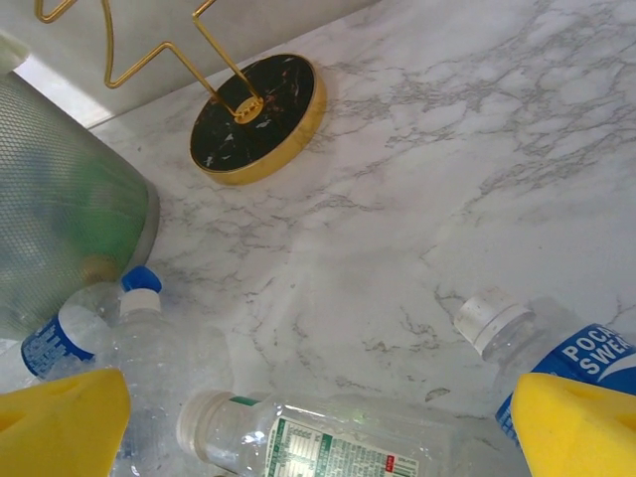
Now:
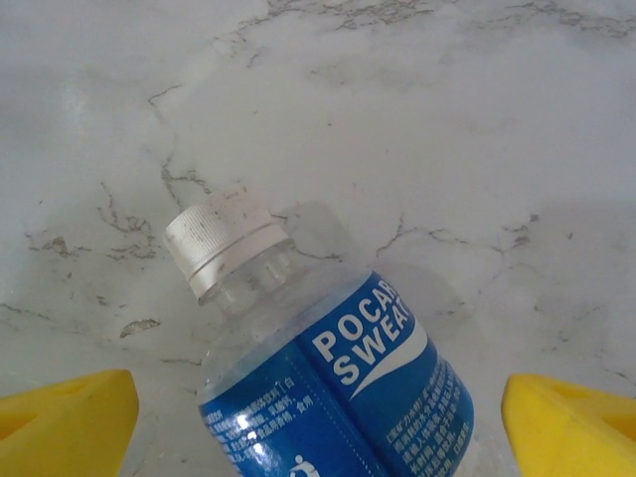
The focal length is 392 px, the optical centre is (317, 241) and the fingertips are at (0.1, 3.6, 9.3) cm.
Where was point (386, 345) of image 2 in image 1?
[615, 354]
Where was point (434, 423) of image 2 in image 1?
out of view
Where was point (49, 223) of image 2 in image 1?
[374, 334]
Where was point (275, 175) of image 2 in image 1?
[509, 285]
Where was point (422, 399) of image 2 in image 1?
out of view
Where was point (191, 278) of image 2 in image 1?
[478, 336]
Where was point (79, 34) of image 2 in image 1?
[375, 231]
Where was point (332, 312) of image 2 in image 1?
[571, 337]
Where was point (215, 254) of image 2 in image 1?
[492, 319]
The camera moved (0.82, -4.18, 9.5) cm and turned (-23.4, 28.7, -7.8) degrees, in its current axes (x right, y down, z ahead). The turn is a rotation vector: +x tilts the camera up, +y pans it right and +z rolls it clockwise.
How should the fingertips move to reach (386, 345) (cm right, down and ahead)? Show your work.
Match in image 1: (615, 354)
Lens distortion: small
Corrected for the turn = (615, 354) rotated by (23.4, -28.7, 7.8) degrees = (366, 201)
Shift in y = 201 - 345 = -144 px
Pixels from centre = 201 - 241 = -40 px
Depth = (focal length × move down - pixels from centre × move ahead) / shift = (392 × (-4.18) - (-40) × 9.5) / (-144) = (-1638.56 - (-380)) / (-144) = -1258.56 / (-144) = 8.7 cm
Right of the camera = (x - centre x) × depth / focal length = (386 - 317) × 8.7 / 392 = 1.5 cm
Down from the camera = (y - centre y) × depth / focal length = (345 - 241) × 8.7 / 392 = 2.3 cm
Offset = (right, down, depth) - fingertips = (1.5, 2.3, 8.7) - (0.1, 3.6, 9.3) = (1.4, -1.3, -0.6) cm
Between the fingers? maybe
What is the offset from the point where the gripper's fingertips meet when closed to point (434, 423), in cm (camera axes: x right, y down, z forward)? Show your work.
Match in image 1: out of view, so can't triangulate
Estimated depth ≈ 8.7 cm
Right of the camera = (x - centre x) × depth / focal length = (434 - 317) × 8.7 / 392 = 2.6 cm
Down from the camera = (y - centre y) × depth / focal length = (423 - 241) × 8.7 / 392 = 4.0 cm
Offset = (right, down, depth) - fingertips = (2.6, 4.0, 8.7) - (0.1, 3.6, 9.3) = (2.5, 0.4, -0.6) cm
Between the fingers? maybe
